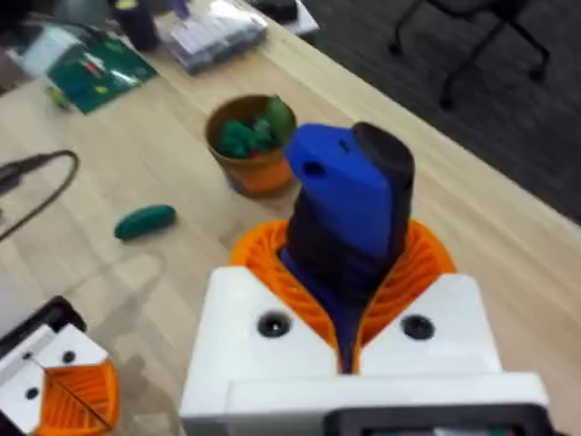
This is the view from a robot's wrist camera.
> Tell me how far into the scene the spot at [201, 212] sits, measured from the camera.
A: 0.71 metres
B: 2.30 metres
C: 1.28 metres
A
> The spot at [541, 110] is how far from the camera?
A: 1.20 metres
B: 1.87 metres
B
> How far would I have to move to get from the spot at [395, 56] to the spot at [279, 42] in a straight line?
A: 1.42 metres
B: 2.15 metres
A
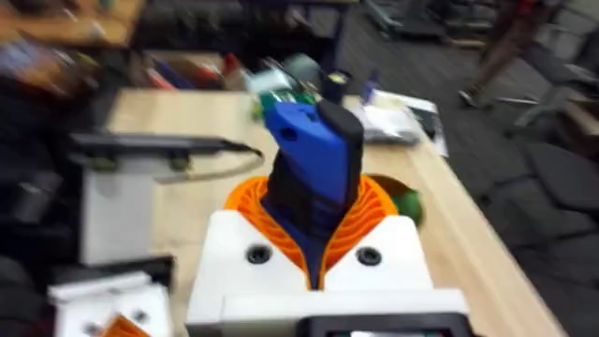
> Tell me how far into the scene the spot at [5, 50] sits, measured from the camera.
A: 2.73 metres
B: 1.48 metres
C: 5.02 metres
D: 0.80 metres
D
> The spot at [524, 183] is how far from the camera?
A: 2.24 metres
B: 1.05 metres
A
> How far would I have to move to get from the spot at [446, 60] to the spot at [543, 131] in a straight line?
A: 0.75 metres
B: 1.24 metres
B
